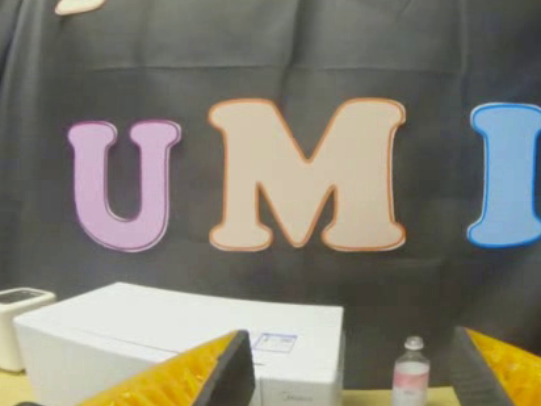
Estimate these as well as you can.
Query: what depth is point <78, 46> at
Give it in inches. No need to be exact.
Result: Approx. 35 inches.
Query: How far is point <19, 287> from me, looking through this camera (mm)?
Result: Approx. 968 millimetres.
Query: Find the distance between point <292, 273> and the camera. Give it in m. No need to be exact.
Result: Approx. 0.79 metres.
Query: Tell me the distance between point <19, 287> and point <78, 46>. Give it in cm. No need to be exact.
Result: Approx. 71 centimetres.
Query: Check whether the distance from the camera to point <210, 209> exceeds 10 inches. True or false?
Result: True.
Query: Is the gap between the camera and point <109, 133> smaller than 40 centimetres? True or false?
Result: False.
